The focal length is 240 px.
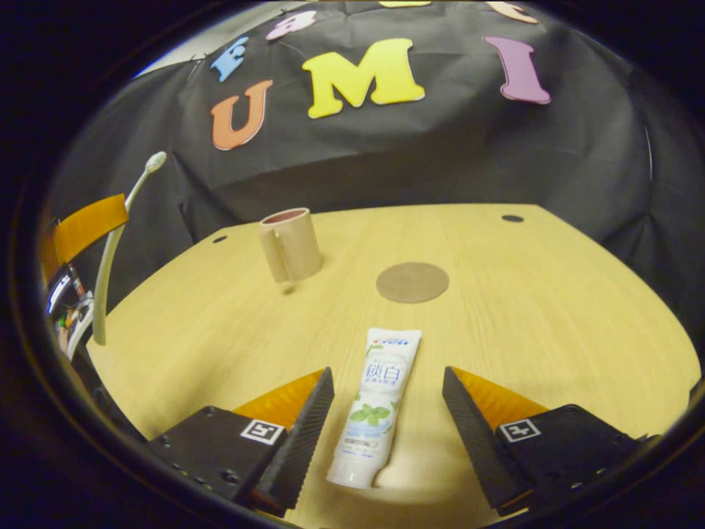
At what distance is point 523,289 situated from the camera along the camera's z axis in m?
0.233

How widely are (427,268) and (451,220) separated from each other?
9.26 inches

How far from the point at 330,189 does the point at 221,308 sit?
0.530 metres

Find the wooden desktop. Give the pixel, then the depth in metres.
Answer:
(542, 309), 0.193 metres

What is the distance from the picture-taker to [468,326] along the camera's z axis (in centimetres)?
20.7

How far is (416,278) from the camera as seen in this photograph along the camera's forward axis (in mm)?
304

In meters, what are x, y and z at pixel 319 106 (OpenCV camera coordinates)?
(-0.130, -0.569, 0.585)

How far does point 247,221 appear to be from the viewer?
87.1cm

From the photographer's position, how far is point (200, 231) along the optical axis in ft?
3.334

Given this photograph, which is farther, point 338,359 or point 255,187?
point 255,187

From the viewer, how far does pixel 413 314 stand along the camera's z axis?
0.242 m

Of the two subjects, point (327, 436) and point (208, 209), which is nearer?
point (327, 436)

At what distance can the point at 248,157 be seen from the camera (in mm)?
738

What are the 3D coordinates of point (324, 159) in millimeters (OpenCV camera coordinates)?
(-98, -365, 658)

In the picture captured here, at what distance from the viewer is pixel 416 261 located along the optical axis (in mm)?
345

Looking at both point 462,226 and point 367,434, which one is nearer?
point 367,434

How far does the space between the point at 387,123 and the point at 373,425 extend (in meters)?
0.719

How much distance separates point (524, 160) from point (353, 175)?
50.3cm
